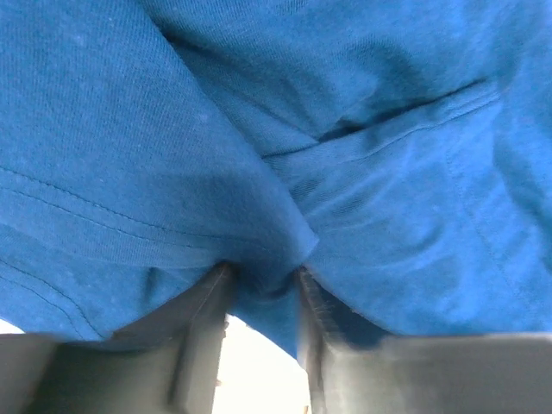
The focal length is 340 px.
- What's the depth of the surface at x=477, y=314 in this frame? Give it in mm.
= 171
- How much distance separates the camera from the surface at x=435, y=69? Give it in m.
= 0.106
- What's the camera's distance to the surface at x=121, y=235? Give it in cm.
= 10.7
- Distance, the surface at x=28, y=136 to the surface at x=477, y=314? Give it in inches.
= 7.9
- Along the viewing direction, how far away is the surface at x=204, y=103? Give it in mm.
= 86
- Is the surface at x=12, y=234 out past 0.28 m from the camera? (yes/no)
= No.
